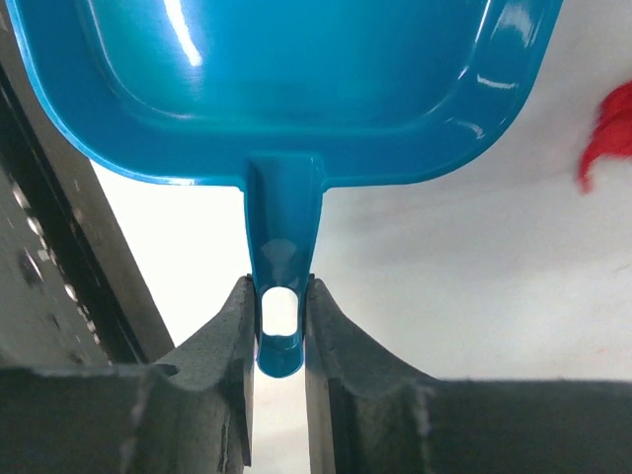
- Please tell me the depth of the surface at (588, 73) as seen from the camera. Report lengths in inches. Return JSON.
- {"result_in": 7.0}
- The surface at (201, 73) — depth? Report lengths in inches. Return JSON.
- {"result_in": 4.9}
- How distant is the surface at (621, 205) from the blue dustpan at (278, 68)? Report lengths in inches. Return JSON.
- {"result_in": 7.2}
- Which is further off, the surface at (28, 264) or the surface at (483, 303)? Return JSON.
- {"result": "surface at (483, 303)"}
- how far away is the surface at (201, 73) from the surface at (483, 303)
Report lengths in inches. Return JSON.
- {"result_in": 7.0}
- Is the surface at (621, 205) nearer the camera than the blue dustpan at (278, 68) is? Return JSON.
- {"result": false}
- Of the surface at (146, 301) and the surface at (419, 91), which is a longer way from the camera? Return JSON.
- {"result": "surface at (146, 301)"}
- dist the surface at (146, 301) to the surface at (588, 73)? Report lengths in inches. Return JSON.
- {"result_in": 8.4}
